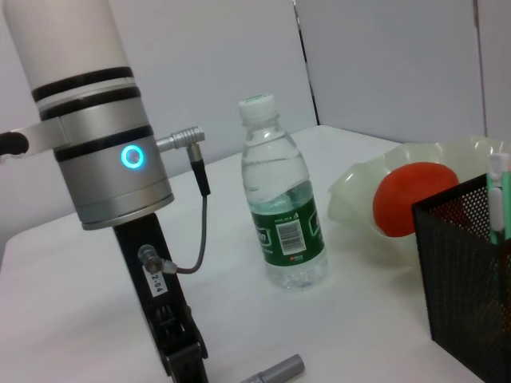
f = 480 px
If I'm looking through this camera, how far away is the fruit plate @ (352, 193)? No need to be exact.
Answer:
Somewhere near 52 cm.
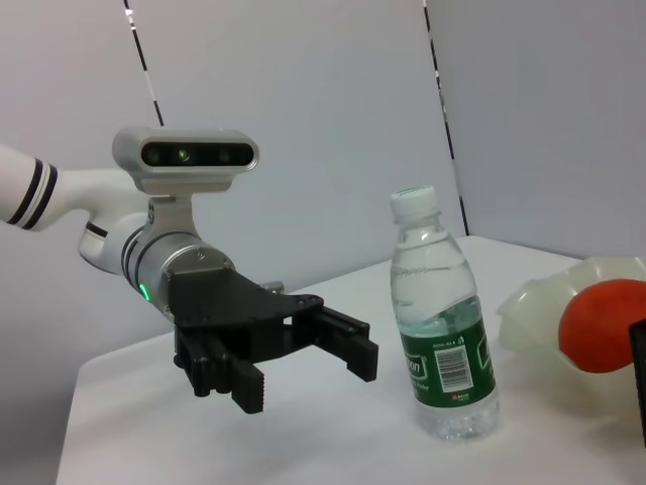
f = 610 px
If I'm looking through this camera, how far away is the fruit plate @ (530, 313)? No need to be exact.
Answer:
Somewhere near 51 cm.
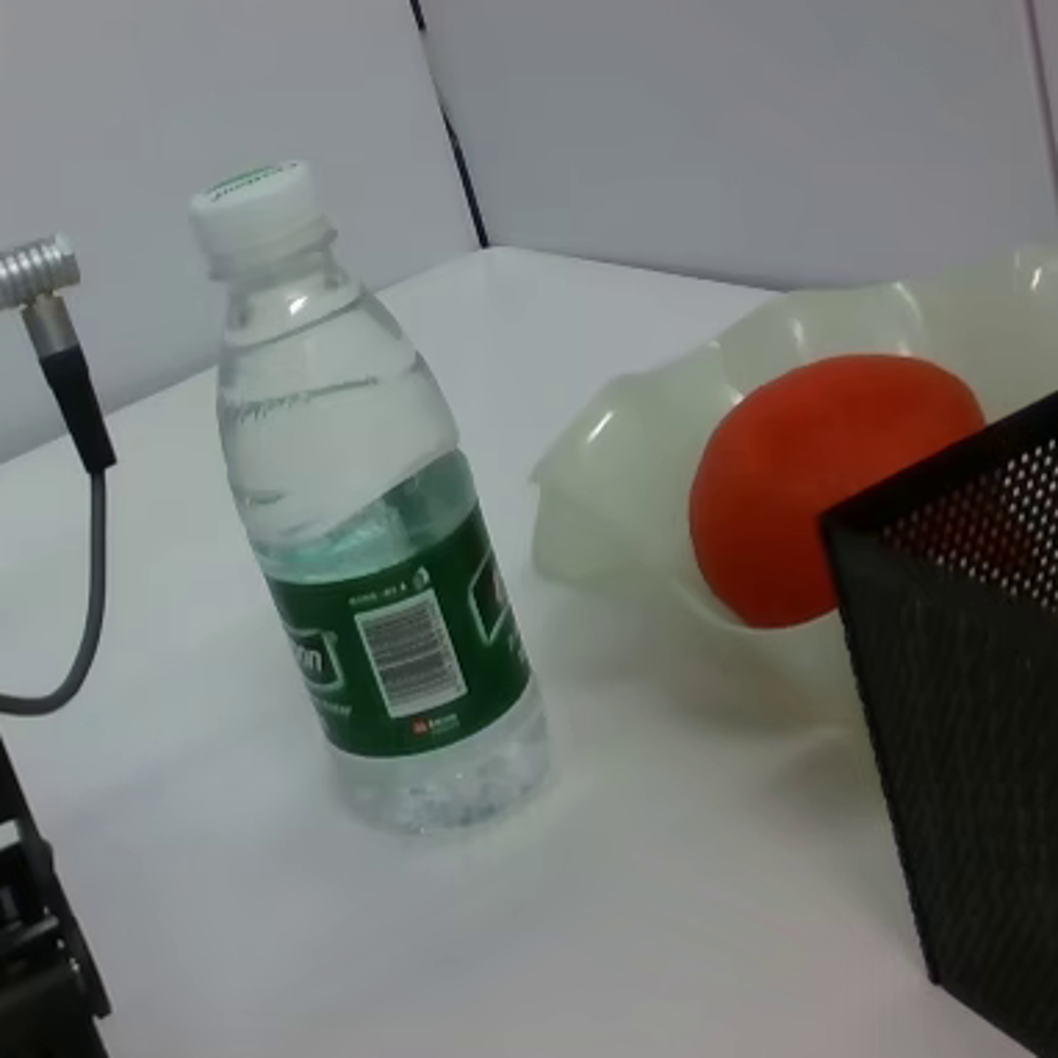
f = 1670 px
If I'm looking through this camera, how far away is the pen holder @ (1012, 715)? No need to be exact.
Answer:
Somewhere near 28 cm.
